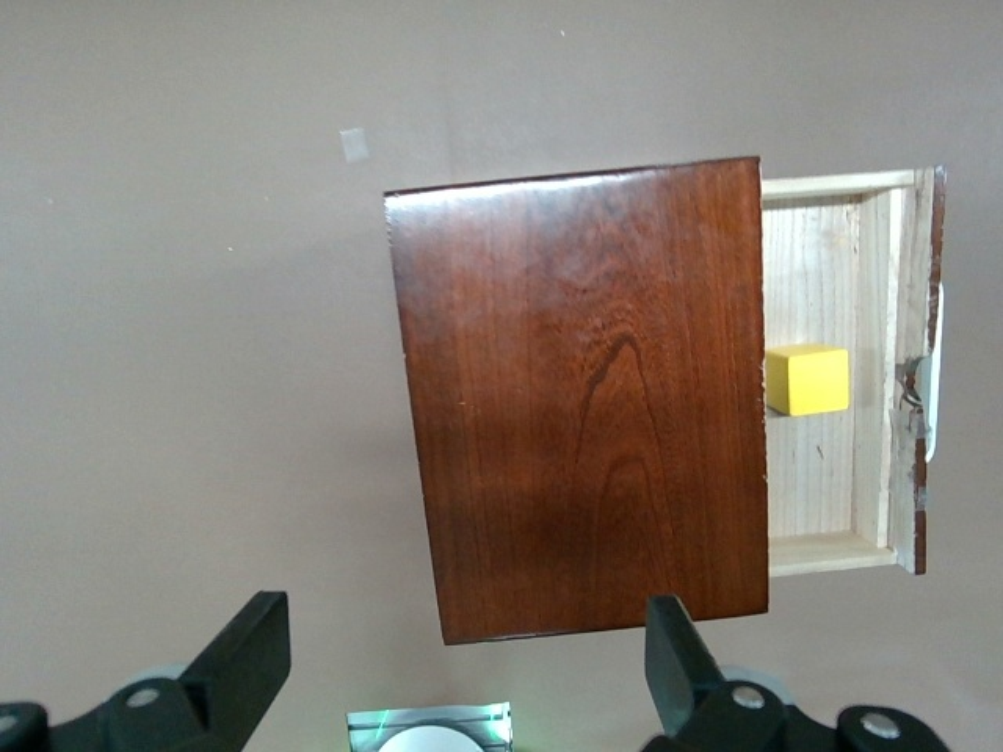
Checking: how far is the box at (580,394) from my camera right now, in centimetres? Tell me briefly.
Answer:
The camera is separated from the box at (580,394) by 43.7 centimetres.
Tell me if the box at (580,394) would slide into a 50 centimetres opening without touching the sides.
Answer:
yes
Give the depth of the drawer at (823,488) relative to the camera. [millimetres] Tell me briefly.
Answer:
Looking through the camera, the drawer at (823,488) is about 547 millimetres away.
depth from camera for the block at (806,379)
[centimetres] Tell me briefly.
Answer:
From where the picture was taken, the block at (806,379) is about 47.7 centimetres away.
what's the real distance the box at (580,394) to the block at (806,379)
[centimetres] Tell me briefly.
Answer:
The 3D distance between the box at (580,394) and the block at (806,379) comes to 18.8 centimetres.
